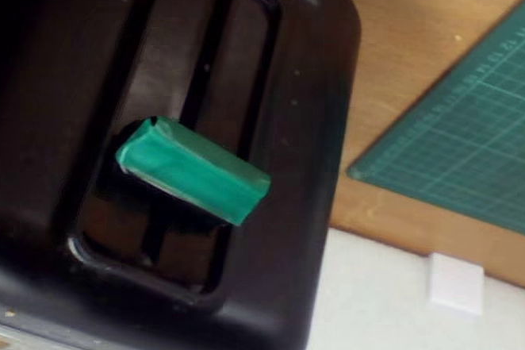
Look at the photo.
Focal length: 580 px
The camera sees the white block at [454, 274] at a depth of 29.4 inches.
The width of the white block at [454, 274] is 2.9 inches.
